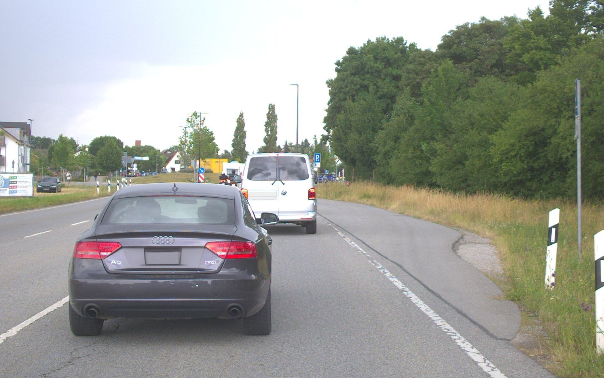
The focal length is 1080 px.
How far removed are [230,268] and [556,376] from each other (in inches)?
108

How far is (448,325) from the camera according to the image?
10736 millimetres

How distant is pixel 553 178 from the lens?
44276 mm

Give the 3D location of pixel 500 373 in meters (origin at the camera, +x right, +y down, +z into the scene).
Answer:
(1.53, 1.43, 8.23)

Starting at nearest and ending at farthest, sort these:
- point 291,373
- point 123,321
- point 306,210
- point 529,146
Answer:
point 291,373, point 123,321, point 306,210, point 529,146

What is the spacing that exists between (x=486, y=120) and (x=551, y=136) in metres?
6.43

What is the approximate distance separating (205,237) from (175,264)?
1.13 ft

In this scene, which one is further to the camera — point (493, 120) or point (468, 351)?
point (493, 120)

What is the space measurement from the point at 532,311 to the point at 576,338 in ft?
9.40

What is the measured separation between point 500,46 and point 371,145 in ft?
38.4

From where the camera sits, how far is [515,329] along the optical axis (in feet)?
34.4

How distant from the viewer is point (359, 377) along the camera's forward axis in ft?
25.9

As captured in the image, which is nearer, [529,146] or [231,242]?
[231,242]

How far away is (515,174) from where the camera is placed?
152ft

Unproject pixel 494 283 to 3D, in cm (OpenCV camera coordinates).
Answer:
(272, 136, 1502)

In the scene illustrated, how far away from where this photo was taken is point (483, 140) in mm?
50106

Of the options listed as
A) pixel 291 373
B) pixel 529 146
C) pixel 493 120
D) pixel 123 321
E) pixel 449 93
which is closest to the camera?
pixel 291 373

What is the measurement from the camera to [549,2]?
6256 centimetres

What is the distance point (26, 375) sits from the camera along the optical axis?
844 cm

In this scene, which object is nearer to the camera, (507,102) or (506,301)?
(506,301)

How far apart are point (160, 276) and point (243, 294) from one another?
699 millimetres

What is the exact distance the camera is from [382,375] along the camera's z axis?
26.3ft

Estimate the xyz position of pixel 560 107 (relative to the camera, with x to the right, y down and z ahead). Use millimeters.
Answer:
(9480, -2805, 39287)
